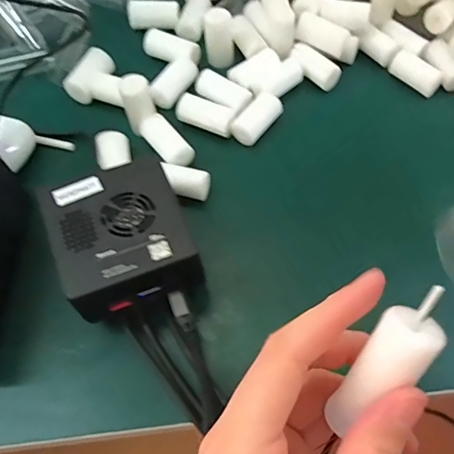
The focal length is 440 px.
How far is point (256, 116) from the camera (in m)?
0.328
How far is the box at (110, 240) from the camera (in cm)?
26.7
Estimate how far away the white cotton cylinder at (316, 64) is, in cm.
35.8
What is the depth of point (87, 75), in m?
0.338
